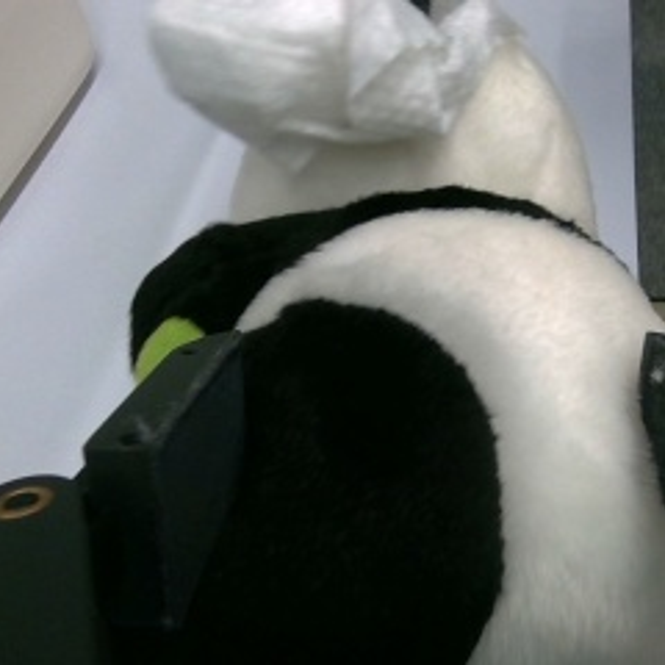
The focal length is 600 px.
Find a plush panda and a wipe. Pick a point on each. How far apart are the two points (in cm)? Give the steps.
Plush panda: pixel (450, 533), depth ≈ 8.8 cm
Wipe: pixel (317, 73), depth ≈ 12.2 cm
Offset across the image ≈ 8.5 cm
Depth offset = 12.2 - 8.8 = 3.4 cm
Straight-line distance = √(offset across the image² + depth offset²) = √(8.5² + 3.4²) = 9.2 cm
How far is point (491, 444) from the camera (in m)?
0.093
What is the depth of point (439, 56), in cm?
12.9
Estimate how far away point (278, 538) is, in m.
0.086
